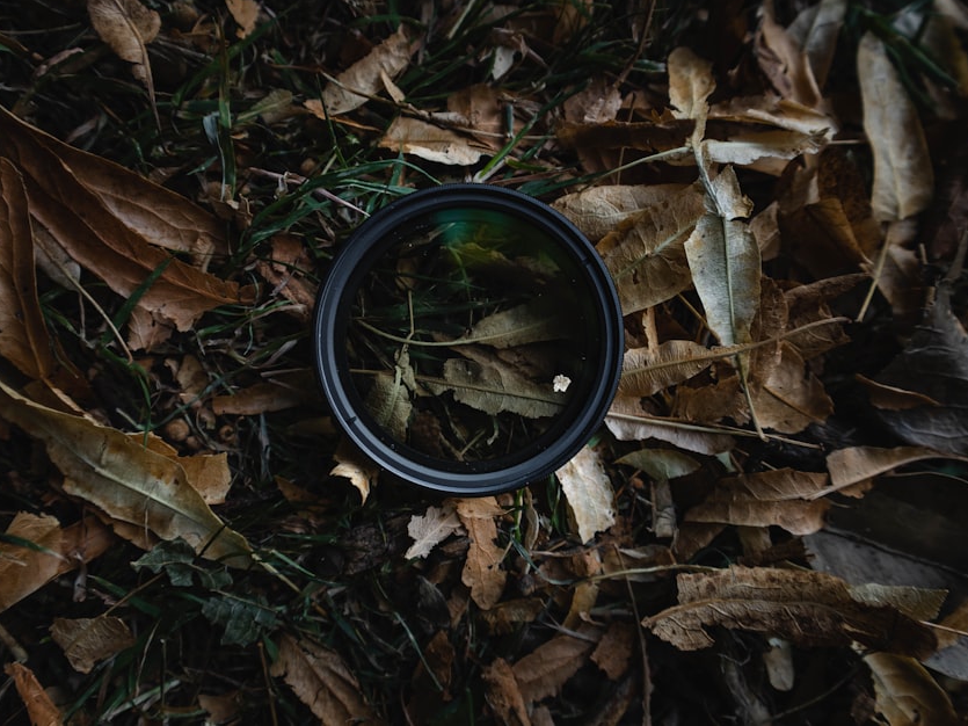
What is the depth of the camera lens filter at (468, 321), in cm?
24.9
